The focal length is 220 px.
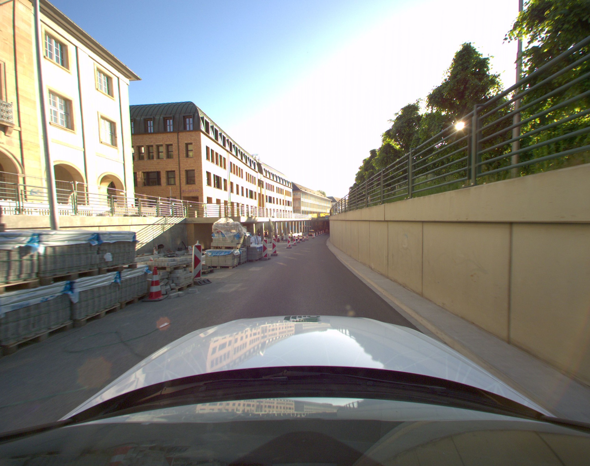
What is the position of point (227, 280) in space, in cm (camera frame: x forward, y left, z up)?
(717, 234, -157)

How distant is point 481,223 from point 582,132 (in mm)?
1333

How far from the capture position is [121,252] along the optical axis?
4.57 meters

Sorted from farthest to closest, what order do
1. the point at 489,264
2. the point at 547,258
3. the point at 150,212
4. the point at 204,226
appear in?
the point at 204,226 > the point at 150,212 > the point at 489,264 > the point at 547,258

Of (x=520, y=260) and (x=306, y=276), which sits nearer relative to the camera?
(x=520, y=260)

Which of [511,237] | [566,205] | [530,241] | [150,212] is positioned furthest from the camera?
[150,212]

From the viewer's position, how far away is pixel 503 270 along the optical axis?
2778 mm

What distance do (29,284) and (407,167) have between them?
24.1 ft

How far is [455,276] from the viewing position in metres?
3.69

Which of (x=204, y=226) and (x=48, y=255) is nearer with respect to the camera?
(x=48, y=255)

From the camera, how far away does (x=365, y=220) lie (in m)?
9.00

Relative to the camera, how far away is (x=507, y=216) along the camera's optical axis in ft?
8.52

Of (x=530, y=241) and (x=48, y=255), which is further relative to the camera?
(x=48, y=255)

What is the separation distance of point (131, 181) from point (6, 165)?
705cm

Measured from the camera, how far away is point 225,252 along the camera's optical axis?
955 centimetres

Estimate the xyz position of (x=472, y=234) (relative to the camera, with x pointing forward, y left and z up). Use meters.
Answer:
(3.28, -2.58, -0.05)

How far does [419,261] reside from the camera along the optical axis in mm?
4828

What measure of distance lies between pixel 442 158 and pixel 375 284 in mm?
3523

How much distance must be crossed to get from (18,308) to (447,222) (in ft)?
21.4

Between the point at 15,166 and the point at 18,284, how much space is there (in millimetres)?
15638

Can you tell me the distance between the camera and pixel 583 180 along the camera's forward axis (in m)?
1.89

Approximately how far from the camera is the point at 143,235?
15.0 m

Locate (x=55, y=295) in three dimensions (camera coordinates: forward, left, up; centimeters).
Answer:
(339, 374, -96)
